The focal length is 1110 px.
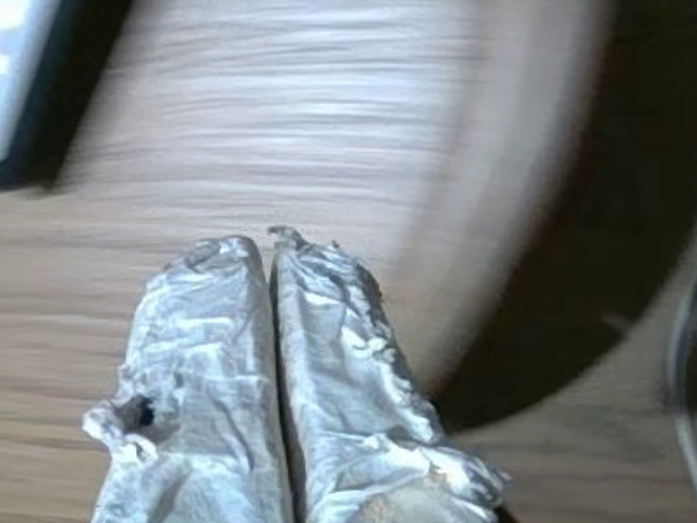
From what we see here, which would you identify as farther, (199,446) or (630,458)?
(630,458)

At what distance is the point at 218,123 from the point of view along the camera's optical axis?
0.29 meters

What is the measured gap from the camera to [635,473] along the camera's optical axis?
0.85 meters

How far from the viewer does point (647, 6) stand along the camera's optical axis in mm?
826

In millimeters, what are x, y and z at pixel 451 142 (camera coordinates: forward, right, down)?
(273, 23, -28)

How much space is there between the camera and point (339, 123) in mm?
280

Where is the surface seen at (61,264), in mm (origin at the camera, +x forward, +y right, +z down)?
(299, -80, 1)

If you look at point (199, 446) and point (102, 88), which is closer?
point (199, 446)

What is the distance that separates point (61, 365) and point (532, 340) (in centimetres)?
59.6

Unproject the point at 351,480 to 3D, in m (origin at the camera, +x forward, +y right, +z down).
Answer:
(0.086, 0.000, 0.017)

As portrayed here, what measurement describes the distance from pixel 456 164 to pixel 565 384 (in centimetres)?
60.7

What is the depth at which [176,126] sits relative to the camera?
289 millimetres

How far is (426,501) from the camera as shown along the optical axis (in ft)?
0.28

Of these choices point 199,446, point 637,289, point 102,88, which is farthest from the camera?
point 637,289

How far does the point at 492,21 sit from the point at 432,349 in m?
0.08

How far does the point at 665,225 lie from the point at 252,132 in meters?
0.60

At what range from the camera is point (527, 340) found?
85.8cm

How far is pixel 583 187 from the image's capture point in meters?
0.84

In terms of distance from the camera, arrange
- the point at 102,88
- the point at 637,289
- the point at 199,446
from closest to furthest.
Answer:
the point at 199,446
the point at 102,88
the point at 637,289

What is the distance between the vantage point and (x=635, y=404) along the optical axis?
844mm

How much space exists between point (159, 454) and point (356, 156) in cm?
19.7

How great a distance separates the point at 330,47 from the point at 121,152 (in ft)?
0.20
